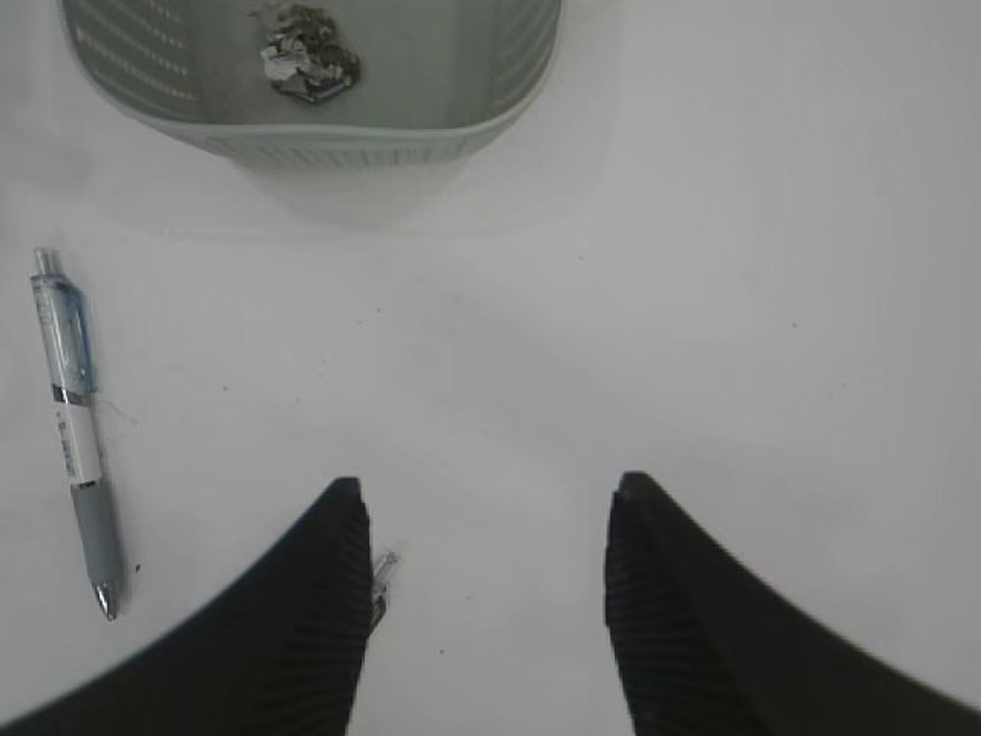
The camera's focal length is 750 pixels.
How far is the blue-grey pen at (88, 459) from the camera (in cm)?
30.2
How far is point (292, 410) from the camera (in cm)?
31.5
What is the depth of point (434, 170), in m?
0.322
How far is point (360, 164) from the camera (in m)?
0.293
